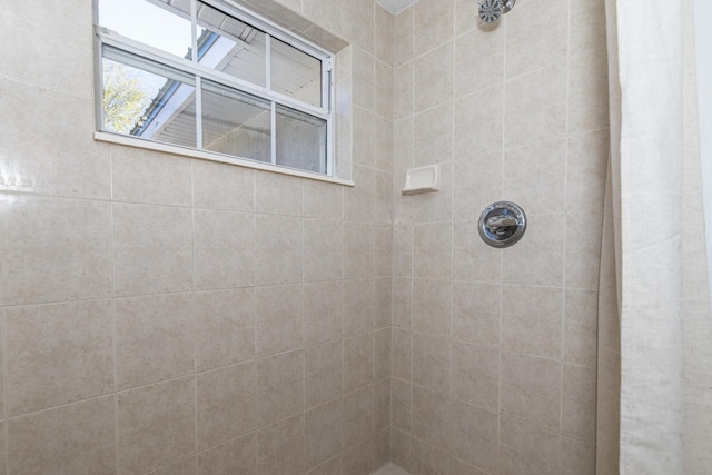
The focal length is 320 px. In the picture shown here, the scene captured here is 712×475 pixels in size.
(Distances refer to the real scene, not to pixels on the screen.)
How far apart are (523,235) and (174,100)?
1334 millimetres

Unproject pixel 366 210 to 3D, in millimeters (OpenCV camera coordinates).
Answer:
(51, -128, 1541)

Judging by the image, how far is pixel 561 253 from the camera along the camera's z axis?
1.12 metres

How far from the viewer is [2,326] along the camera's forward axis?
75 centimetres

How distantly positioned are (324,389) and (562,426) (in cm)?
89

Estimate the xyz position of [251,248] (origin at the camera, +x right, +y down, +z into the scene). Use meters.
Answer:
(-0.38, 0.04, 1.16)

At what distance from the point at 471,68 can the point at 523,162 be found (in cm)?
48

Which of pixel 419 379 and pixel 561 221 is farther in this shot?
pixel 419 379

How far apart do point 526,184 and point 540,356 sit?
0.63 metres

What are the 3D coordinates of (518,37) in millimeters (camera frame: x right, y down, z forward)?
(620, -762, 1224)

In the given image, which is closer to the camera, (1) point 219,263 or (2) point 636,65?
(2) point 636,65

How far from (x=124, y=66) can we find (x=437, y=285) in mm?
1405

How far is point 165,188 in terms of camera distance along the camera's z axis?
3.19 ft

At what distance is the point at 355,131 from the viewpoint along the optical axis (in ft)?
4.91

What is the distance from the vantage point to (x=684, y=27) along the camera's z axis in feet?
2.52

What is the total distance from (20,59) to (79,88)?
0.11 metres

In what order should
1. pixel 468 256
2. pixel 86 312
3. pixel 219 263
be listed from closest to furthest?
pixel 86 312 → pixel 219 263 → pixel 468 256

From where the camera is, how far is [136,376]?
93 centimetres

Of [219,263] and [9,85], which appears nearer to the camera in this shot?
[9,85]

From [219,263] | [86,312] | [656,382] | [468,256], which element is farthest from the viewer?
[468,256]

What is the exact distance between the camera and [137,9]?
41.2 inches

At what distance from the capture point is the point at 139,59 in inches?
40.2

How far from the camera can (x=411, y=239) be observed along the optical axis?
1569 millimetres
